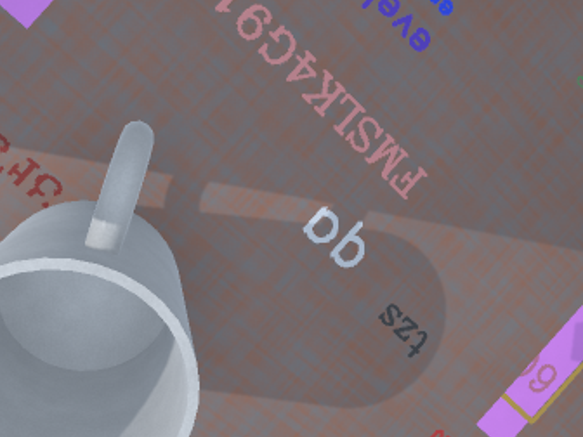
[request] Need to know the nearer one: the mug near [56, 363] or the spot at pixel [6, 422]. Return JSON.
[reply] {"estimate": "spot at pixel [6, 422]"}
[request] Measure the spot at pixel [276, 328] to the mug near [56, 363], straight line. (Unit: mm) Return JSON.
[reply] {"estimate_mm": 93}
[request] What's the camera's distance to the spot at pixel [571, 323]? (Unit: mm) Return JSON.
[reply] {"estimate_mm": 334}
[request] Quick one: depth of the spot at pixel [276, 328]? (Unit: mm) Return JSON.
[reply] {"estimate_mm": 302}
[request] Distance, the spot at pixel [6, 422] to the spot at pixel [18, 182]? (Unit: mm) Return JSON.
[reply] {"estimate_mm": 96}
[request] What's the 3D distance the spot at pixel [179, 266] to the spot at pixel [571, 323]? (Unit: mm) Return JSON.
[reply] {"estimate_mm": 197}
